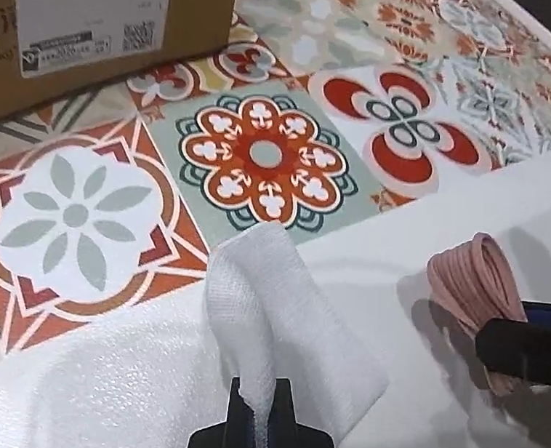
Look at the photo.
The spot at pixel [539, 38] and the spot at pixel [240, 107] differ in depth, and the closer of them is the spot at pixel [240, 107].
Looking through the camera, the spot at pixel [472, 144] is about 24.6 centimeters away.
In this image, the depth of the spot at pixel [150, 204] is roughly 18.0 centimeters.
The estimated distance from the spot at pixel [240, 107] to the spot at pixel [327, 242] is 8.6 centimeters.
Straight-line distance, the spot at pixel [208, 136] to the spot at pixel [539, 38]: 39.9 centimeters.
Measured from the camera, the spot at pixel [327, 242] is 18.5 centimeters away.
